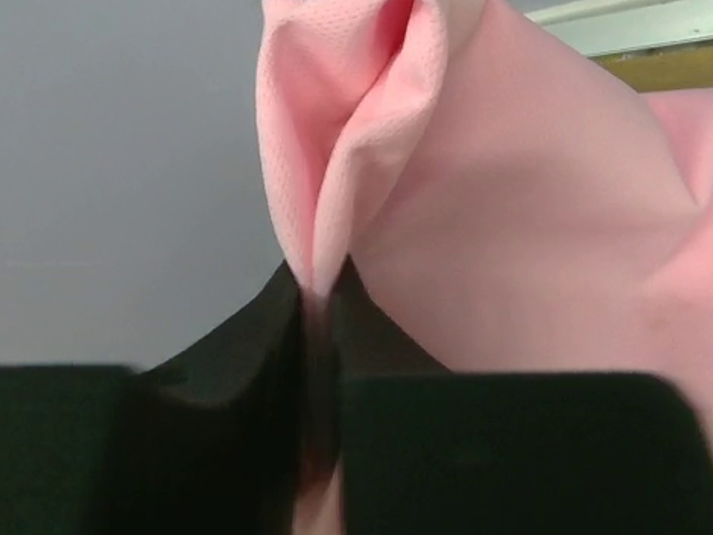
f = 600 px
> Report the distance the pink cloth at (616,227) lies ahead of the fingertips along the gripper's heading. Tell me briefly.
To be level with the pink cloth at (616,227), the gripper must still advance 1.6 centimetres.
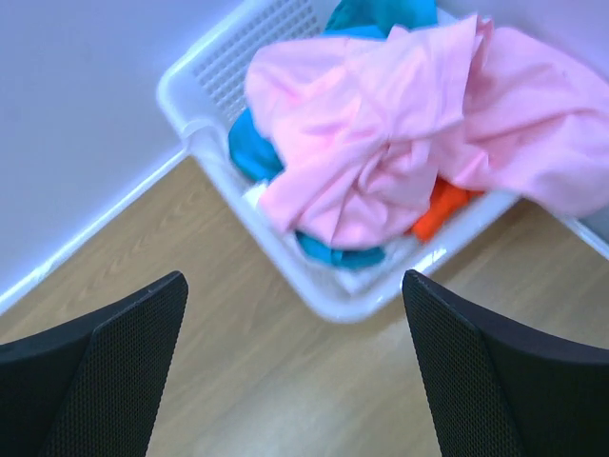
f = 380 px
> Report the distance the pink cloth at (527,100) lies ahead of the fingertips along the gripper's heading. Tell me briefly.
To be level with the pink cloth at (527,100), the gripper must still advance 18.7 centimetres.
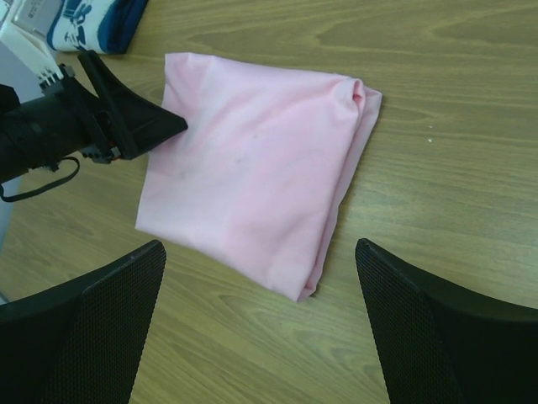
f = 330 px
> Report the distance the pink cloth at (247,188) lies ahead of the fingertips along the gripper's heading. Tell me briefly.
To be level with the pink cloth at (247,188), the gripper must still advance 13.7 centimetres.
